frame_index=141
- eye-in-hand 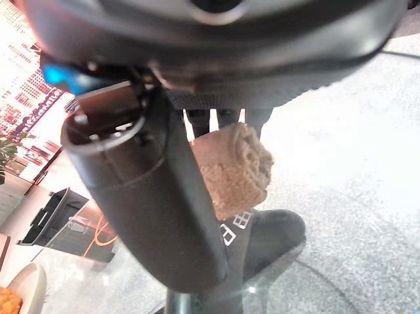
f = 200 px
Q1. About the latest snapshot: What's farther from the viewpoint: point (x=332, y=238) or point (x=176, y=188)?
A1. Point (x=332, y=238).

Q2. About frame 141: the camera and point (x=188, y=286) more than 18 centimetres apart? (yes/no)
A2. No.

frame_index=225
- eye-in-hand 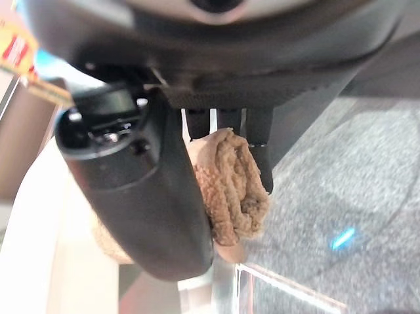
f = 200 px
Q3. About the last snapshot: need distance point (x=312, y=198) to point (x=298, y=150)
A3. 12.9 centimetres.

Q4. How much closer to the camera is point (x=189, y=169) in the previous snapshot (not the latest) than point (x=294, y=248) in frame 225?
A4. 37.2 centimetres.

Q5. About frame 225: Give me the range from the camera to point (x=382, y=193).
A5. 39.2 centimetres.

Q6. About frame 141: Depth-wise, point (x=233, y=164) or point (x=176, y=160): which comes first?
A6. Point (x=176, y=160).

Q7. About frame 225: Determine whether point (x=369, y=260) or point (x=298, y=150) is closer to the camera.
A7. Point (x=369, y=260).

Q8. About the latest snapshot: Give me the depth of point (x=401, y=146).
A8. 39.7 centimetres.

